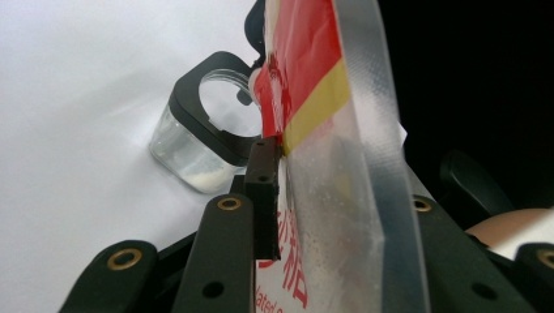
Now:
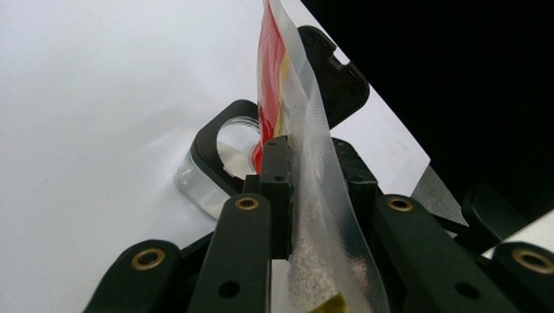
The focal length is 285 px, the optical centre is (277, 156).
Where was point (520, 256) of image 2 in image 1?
on the gripper
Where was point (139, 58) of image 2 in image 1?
[97, 15]
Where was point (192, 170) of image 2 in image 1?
[172, 128]
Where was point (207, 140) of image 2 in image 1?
[188, 89]
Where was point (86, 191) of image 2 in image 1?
[40, 161]
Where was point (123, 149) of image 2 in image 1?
[84, 114]
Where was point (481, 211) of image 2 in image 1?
[459, 176]
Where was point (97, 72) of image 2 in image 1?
[45, 27]
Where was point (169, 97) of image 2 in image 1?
[136, 60]
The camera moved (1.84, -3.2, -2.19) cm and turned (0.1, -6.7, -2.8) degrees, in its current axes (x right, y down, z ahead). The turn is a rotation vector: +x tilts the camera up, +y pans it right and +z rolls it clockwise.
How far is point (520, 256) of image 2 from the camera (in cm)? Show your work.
In image 1: it moves with the camera, so can't triangulate
Depth by eye ≈ 6.3 cm
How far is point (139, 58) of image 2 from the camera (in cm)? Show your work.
In image 1: (97, 15)
Lens distortion: small
With the camera's turn undone = (97, 15) rotated by (-0.1, 6.7, 2.8) degrees = (147, 17)
Disparity in y = 17 - 58 = -41 px
Pixels from centre = 17 - 156 = -139 px
Depth = (focal length · move down - pixels from centre · move ahead) / disparity = (285 · (-3.2) - (-139) · (-2.19)) / (-41) = (-912 - 304.41) / (-41) = -1216.41 / (-41) = 29.7 cm
